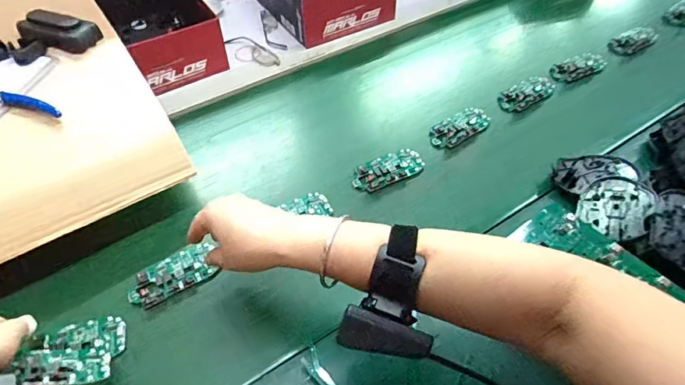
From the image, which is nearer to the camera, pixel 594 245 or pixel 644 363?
pixel 644 363

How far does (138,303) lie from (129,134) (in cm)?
19.3

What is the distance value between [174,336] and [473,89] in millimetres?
544

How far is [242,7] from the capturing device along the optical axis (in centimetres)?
82.6

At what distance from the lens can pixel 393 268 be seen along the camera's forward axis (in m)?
0.331

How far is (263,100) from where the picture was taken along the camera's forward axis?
688 millimetres

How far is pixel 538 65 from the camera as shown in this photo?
727 mm

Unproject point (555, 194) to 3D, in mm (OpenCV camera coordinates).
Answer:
(263, 2, 552)

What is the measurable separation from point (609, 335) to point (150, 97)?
0.518 meters

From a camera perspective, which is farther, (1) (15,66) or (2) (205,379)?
(1) (15,66)

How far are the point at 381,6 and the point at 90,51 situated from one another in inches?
17.94

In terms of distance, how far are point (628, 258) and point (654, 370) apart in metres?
0.202

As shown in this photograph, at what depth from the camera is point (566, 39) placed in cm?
78.3

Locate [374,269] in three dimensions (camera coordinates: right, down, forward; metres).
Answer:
(0.024, 0.058, 0.337)

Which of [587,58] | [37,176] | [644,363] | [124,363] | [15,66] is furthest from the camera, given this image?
[587,58]

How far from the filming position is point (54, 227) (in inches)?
18.73

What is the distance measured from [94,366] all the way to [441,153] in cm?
47.3

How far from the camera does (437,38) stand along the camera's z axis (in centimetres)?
78.6

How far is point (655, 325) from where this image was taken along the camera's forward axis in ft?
0.843

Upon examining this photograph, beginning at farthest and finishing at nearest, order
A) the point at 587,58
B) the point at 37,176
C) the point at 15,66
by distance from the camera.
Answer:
the point at 587,58
the point at 15,66
the point at 37,176

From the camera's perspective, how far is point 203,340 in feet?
1.504

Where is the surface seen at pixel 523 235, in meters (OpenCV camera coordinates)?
(0.192, 0.046, 0.473)

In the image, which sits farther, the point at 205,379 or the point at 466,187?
the point at 466,187
